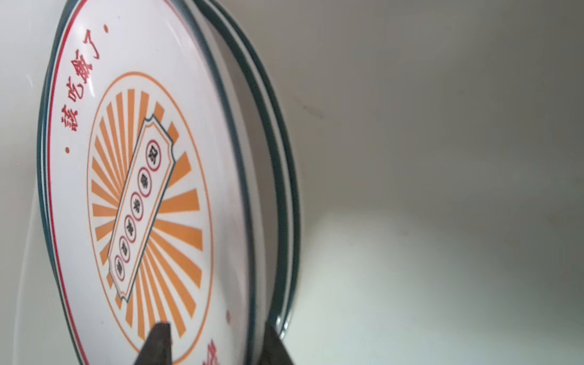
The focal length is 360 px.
Q: Along the viewing direction, how far away is the spot at pixel column 47, row 224, in millimeters?
A: It's 184mm away.
Q: Distance between the spot at pixel column 517, row 121 and the spot at pixel column 497, row 17 please
[millimeters]
A: About 24mm.
Q: closer to camera: the spot at pixel column 9, row 160 or the spot at pixel column 480, row 87?
A: The closer one is the spot at pixel column 480, row 87.
